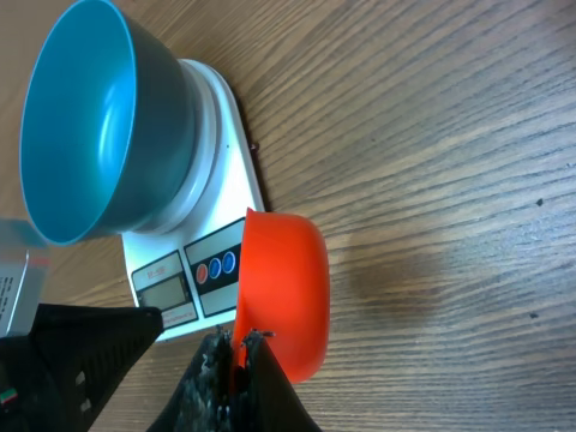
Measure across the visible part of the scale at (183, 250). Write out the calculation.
Physical span ≈ 20.8 cm
Opposite edges: (162, 339), (229, 85)
Apparent span = sqrt((229 - 162)^2 + (339 - 85)^2) = 263 px
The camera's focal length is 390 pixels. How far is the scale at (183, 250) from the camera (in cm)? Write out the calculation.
Depth = focal length * physical span / apparent span = 390 * 20.8 / 263 = 30.8 cm
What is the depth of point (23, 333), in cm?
16.3
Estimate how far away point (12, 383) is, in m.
0.168
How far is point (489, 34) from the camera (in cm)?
19.5
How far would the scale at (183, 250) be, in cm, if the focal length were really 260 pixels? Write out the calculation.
Depth = focal length * physical span / apparent span = 260 * 20.8 / 263 = 20.6 cm
